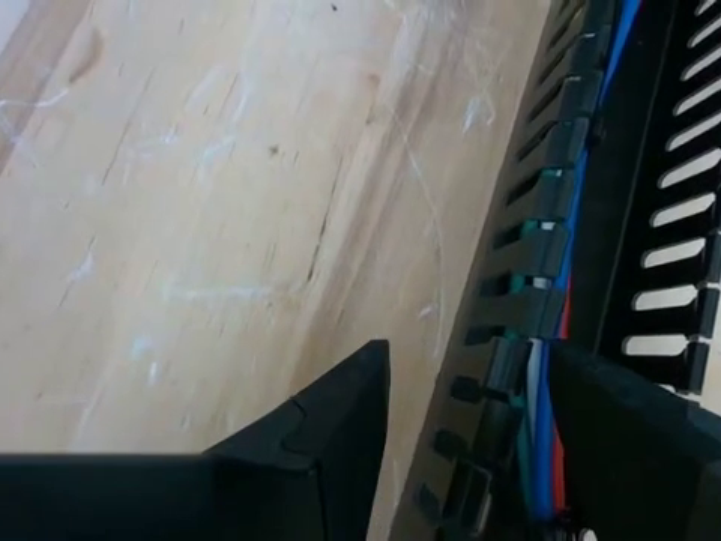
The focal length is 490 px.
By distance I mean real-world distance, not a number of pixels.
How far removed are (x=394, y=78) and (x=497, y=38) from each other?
1.65 inches

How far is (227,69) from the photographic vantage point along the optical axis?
0.497 feet

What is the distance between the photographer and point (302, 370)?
141 millimetres

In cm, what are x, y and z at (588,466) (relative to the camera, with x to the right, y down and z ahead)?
(3.3, 2.9, 6.8)

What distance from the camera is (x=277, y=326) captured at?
0.465ft

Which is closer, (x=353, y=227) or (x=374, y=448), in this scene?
(x=374, y=448)

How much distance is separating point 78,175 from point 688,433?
0.153m

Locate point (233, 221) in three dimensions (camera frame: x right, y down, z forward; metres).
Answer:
(-0.036, -0.014, 0.145)

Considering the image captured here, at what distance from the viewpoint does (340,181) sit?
15.1cm

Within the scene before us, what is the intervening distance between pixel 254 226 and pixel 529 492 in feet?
0.331

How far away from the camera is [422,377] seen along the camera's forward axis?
14.4cm

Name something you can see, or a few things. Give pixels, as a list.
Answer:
- channel (488, 383)

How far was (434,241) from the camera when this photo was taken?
0.151 meters

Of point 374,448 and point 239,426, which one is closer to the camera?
point 374,448

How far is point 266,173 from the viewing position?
148mm

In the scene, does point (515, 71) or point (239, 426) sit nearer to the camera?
point (239, 426)

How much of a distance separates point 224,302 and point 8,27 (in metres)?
0.097

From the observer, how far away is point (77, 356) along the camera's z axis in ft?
0.440
